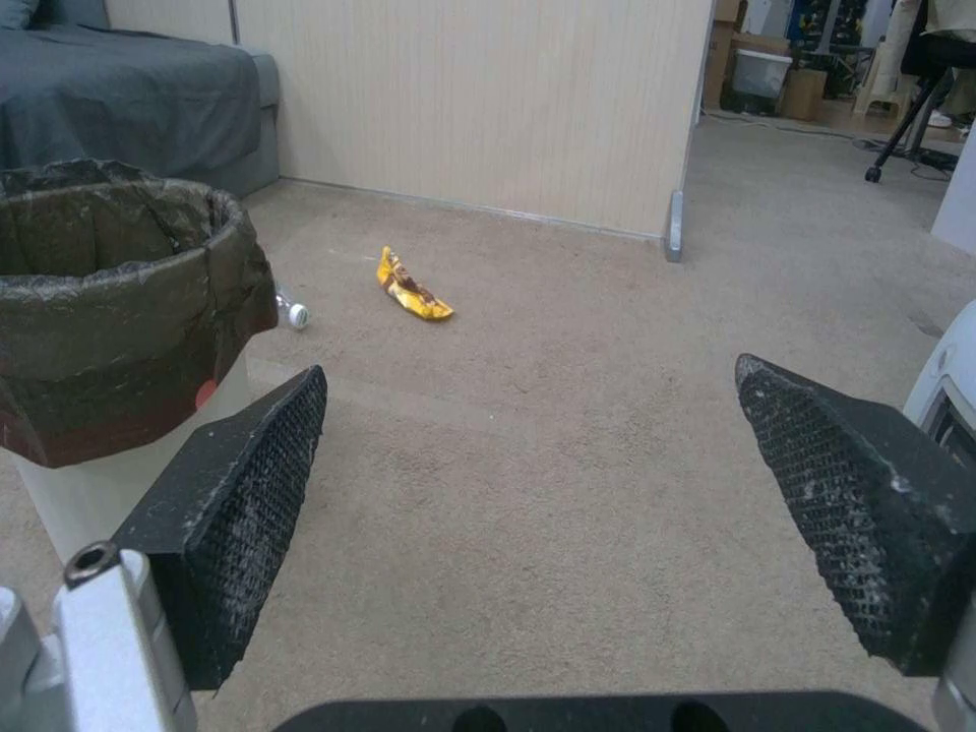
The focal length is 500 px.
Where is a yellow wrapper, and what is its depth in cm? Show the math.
Location: (398, 283)
Edge pixels: (380, 262), (438, 319)
Apparent size = √((438 − 380)² + (319 − 262)²) = 81 px
Physical size ≈ 17.5 cm
Depth = focal length × physical size ÷ apparent size = 500 × 17.5 ÷ 81 = 108.0 cm
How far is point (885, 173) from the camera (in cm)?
236.8
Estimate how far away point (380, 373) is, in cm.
85.2
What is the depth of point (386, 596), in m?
0.534
